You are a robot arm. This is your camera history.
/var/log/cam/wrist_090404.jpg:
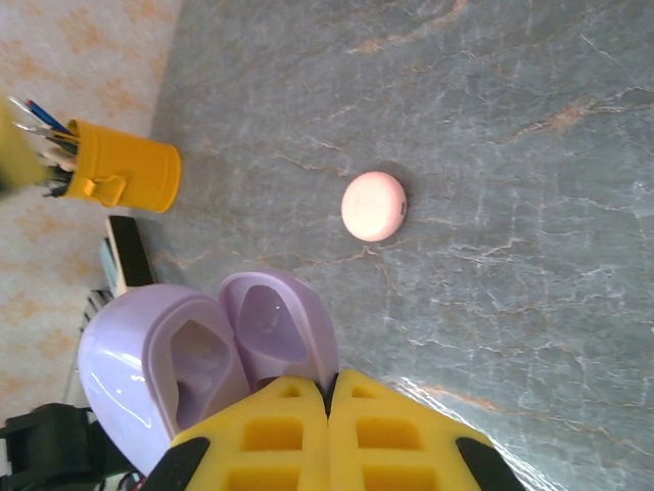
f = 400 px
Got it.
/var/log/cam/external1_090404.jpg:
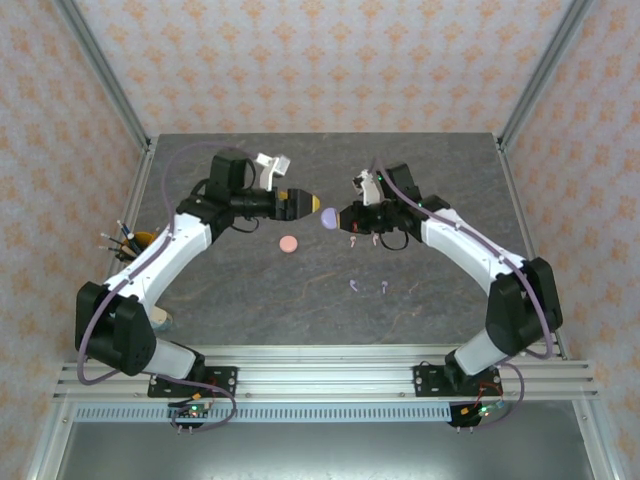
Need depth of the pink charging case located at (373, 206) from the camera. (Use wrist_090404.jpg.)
27.4 cm
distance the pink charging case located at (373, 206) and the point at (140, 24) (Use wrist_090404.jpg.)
54.5 cm
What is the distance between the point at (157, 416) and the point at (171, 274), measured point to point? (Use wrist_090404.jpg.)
46.3 cm
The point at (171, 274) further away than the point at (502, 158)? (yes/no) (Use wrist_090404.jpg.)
yes
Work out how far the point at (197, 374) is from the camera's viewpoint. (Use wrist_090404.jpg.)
7.7 cm
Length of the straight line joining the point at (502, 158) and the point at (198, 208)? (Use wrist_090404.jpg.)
34.6 cm
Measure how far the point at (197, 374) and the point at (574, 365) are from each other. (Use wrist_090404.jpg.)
20.0 cm
